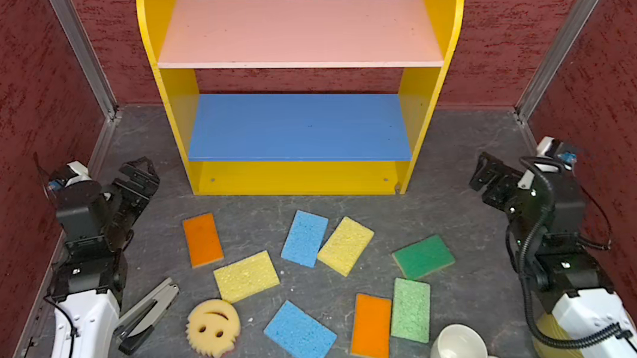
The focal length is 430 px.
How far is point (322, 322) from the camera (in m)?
0.852
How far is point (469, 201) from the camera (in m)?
1.057
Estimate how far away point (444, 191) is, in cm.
106.9
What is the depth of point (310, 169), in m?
1.094
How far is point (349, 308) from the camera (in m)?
0.877
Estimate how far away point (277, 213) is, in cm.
102.0
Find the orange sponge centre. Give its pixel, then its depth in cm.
(371, 321), 85.0 cm
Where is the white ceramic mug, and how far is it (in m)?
(457, 350), 0.817 m
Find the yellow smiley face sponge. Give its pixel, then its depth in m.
(216, 319), 0.827 m
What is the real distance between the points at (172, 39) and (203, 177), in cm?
39.0
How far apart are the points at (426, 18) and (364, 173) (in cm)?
40.8
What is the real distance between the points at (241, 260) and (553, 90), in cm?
92.4
